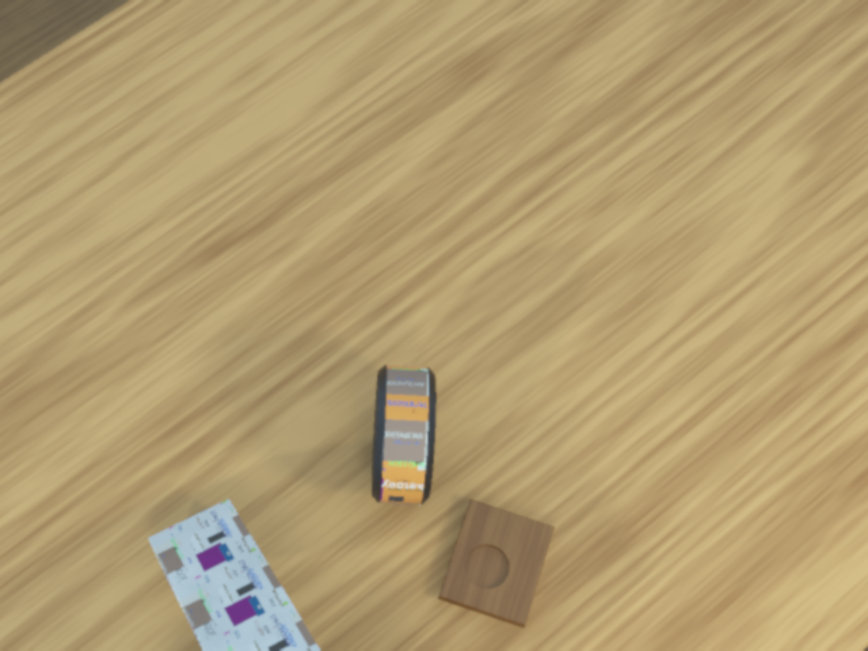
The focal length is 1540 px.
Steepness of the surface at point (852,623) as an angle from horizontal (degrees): 0 deg
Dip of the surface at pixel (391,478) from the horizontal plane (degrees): 56 deg
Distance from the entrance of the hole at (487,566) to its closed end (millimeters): 4 millimetres
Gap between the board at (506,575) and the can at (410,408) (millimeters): 28 millimetres
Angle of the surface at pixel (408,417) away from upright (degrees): 87 deg
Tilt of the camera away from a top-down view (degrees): 22 deg
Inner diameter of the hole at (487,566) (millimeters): 28 millimetres
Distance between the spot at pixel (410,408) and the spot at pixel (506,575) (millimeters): 131 millimetres
